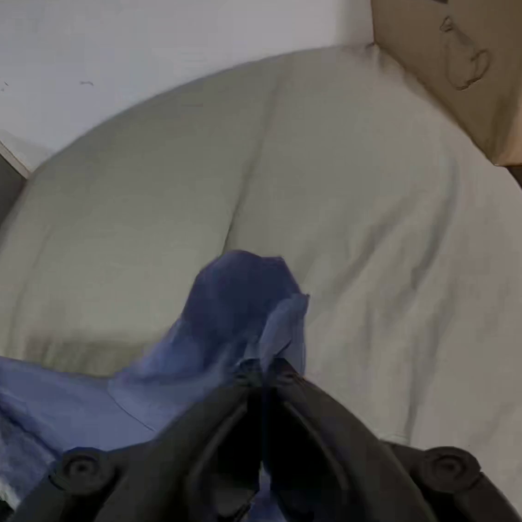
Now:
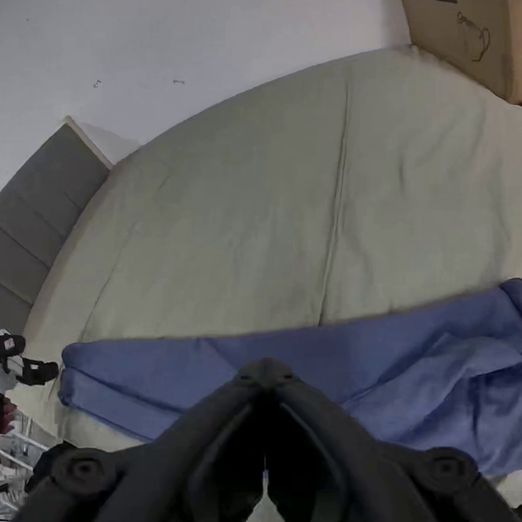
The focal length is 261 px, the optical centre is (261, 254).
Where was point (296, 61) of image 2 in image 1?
[223, 57]
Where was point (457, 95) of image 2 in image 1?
[419, 142]
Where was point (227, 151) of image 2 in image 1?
[107, 203]
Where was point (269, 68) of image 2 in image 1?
[190, 65]
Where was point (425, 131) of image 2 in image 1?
[352, 221]
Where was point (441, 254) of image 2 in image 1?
hidden
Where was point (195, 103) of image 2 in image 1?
[106, 107]
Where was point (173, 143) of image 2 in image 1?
[74, 163]
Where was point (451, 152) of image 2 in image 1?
[379, 277]
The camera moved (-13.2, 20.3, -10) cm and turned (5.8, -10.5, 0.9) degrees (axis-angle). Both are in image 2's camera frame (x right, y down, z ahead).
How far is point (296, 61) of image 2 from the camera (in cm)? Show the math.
Match in image 1: (223, 57)
Lens distortion: too large to triangulate
Depth by eye ~ 81.1 cm
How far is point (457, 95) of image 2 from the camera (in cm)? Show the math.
Match in image 1: (419, 142)
Lens distortion: too large to triangulate
Depth by eye ~ 39.0 cm
